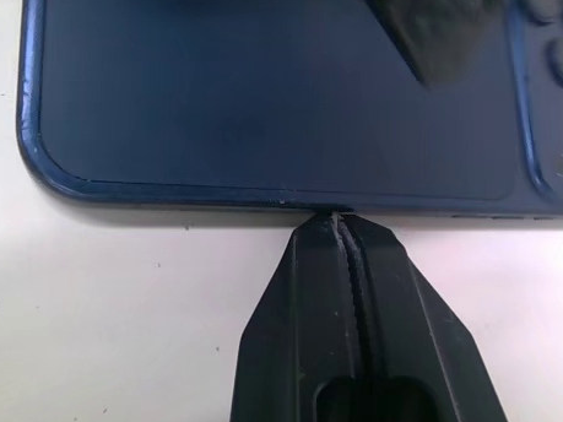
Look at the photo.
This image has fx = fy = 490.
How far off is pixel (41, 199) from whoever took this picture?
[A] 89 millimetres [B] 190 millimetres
A

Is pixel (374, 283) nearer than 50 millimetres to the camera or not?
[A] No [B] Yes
A

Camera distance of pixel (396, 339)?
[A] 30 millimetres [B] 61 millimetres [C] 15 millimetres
B

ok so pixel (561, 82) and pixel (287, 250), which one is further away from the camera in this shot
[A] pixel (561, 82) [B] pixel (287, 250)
A

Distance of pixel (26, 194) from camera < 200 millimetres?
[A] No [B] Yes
B

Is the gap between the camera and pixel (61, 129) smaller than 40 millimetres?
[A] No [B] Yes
A

